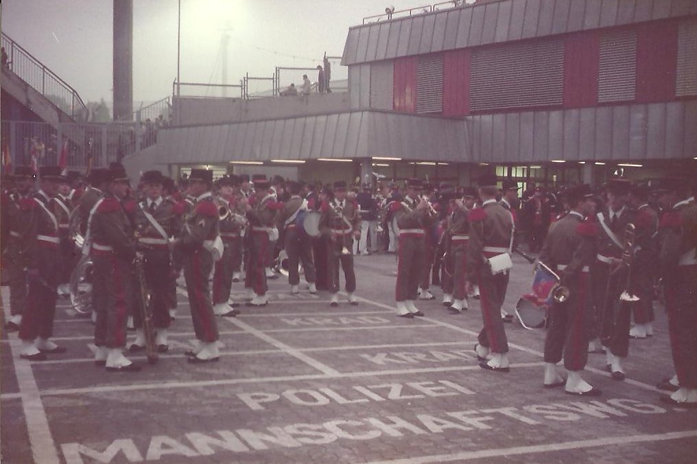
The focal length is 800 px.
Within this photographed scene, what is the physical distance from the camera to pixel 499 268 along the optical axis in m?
9.70

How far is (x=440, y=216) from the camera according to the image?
17.6 m

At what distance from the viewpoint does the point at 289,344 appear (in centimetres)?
1089

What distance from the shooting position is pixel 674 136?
91.3 feet

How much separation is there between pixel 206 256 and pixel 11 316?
3890 mm

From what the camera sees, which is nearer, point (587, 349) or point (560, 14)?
point (587, 349)

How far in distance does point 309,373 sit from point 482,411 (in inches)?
87.9

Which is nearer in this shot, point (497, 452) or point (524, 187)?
point (497, 452)

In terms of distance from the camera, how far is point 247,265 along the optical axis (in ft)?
48.1

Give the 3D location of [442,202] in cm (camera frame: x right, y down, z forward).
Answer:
(204, -64, 1727)

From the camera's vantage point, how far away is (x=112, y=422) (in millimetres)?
7047

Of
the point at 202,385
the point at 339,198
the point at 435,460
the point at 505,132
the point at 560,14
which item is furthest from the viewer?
the point at 505,132

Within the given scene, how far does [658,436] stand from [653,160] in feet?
77.7

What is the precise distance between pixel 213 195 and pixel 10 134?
12.6 ft

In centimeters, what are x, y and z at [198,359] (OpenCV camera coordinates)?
(-181, 154, 965)

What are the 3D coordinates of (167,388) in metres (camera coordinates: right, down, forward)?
(-1.89, 1.64, 8.35)

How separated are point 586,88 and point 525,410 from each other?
77.3 feet

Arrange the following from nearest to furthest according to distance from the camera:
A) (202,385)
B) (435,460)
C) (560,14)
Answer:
(435,460)
(202,385)
(560,14)

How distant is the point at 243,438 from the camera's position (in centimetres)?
675

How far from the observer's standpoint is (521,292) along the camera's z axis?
17219mm

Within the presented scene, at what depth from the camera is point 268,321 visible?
12.8 meters

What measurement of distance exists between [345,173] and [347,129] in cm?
164

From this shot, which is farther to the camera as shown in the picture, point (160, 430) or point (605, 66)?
point (605, 66)
